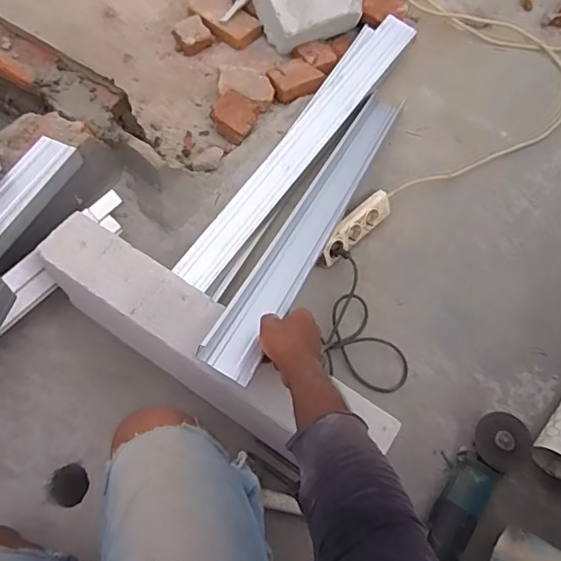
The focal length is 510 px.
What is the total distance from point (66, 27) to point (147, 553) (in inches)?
48.26

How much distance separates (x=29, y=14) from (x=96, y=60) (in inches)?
9.91

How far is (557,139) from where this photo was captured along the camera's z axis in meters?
1.19

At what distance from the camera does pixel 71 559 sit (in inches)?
26.94

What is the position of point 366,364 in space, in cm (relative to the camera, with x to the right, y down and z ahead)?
(15.3, 15.4, 94.1)

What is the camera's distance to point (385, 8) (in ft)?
4.31

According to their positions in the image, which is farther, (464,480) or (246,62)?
(246,62)

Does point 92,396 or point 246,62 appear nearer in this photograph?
point 92,396

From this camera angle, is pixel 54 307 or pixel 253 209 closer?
pixel 54 307

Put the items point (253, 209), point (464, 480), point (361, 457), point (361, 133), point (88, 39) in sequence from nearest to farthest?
point (361, 457)
point (464, 480)
point (253, 209)
point (361, 133)
point (88, 39)

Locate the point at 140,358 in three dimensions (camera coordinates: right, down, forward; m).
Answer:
(-0.245, 0.136, 0.879)

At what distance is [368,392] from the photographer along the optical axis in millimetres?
936

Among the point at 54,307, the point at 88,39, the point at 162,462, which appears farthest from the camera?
the point at 88,39

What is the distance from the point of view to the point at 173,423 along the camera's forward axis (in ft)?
2.04

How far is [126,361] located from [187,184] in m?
0.37

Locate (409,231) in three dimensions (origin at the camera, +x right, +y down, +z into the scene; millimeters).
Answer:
(259, -97, 1065)

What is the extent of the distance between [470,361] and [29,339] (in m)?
0.79

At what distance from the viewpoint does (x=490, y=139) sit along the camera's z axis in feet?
4.01

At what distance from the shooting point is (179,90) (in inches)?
46.96

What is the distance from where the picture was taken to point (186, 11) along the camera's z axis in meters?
1.30

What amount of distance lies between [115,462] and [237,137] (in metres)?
0.75

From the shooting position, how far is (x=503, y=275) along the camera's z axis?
40.39 inches

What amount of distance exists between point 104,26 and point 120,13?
0.06 metres
